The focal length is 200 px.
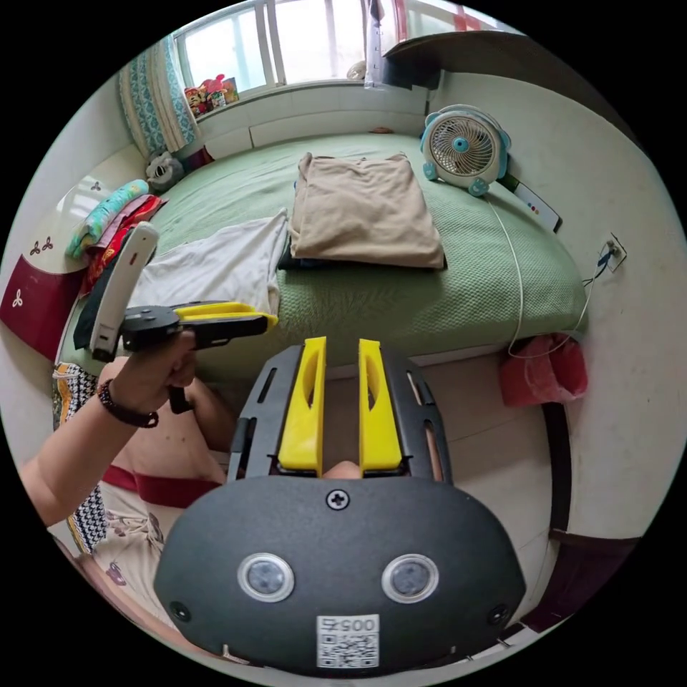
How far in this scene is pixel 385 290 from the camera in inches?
14.15

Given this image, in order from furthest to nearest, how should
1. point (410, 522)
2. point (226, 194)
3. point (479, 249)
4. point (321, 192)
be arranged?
point (226, 194), point (479, 249), point (321, 192), point (410, 522)

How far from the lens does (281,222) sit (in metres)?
0.458

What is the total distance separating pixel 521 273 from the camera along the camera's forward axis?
36.3 centimetres

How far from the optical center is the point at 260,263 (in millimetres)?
390

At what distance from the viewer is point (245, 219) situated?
49.0 cm

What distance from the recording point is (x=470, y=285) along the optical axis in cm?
35.8

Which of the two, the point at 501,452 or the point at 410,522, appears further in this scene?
the point at 501,452

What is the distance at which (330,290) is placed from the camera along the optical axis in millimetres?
360

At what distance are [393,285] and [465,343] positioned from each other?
21.6 centimetres

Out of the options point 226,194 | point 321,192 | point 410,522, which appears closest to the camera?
point 410,522

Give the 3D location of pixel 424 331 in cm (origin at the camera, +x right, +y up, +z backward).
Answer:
(14.9, 3.2, -37.2)

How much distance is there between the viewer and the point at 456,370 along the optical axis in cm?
84.0

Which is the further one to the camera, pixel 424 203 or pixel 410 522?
pixel 424 203

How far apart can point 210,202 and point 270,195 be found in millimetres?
329

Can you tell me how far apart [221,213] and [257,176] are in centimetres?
34.1

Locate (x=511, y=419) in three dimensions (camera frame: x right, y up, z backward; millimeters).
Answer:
(779, -338, -726)

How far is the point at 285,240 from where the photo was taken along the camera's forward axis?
42.4 cm

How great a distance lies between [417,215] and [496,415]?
0.892 meters

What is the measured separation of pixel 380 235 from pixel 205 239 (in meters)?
0.538

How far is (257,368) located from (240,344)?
0.067 meters

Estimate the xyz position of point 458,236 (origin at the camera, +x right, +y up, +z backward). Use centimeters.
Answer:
(28.0, 28.0, -41.5)
